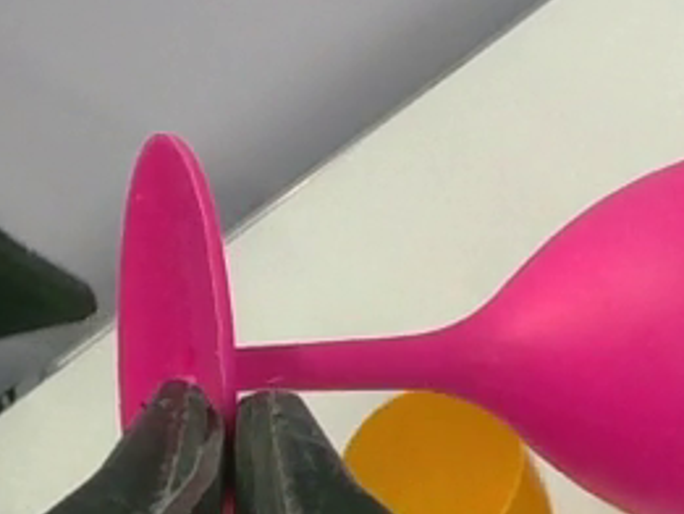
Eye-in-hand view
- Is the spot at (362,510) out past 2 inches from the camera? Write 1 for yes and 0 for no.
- 1
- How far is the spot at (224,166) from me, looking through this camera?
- 35.5 inches
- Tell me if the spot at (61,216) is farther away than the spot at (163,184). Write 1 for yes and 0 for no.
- 1
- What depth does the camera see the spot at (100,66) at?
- 31.7 inches
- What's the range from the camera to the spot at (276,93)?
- 35.0 inches
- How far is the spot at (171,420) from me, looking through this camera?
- 4.9 inches
